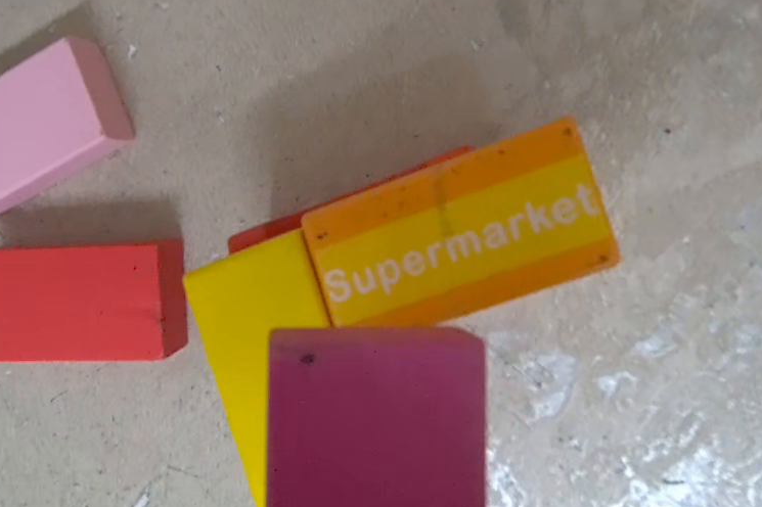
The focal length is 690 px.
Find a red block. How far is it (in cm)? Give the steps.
Position in the image: (59, 303)
Opposite edges: (74, 248), (80, 361)
Span in the image = √((80 − 74)² + (361 − 248)²) = 113 px
Real span ≈ 2.9 cm
Depth = focal length × real span / span in the image = 690 × 2.9 / 113 = 17.7 cm
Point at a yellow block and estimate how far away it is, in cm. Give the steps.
Position in the image: (468, 235)
Opposite edges: (319, 281), (599, 189)
Span in the image = √((599 − 319)² + (281 − 189)²) = 295 px
Real span ≈ 5.7 cm
Depth = focal length × real span / span in the image = 690 × 5.7 / 295 = 13.3 cm
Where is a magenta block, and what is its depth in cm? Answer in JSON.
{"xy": [373, 393], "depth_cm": 8.5}
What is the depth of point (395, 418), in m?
0.085
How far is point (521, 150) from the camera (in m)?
0.133
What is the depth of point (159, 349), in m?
0.184
